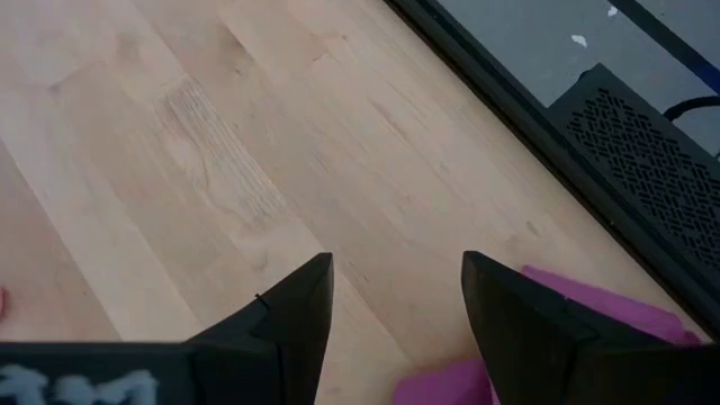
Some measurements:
Query: How far off is the surface at (552, 177) from whoever took this picture?
Result: 25.6 centimeters.
Query: Find the real distance, not the image one, between the surface at (111, 224) and the surface at (198, 32).
Result: About 16.4 centimeters.
Query: How far off is the surface at (604, 280) from whoever took this picture?
Result: 23.9 centimeters from the camera.
Query: Does the surface at (180, 63) sit beyond the 70 centimeters mark from the camera? Return a boolean.
Result: False
Query: Which has more distance from the camera: the surface at (68, 78) or the surface at (609, 201)?
Result: That's the surface at (68, 78).
Query: From the camera, how far is the surface at (198, 32)?
Result: Its depth is about 29.1 centimeters.
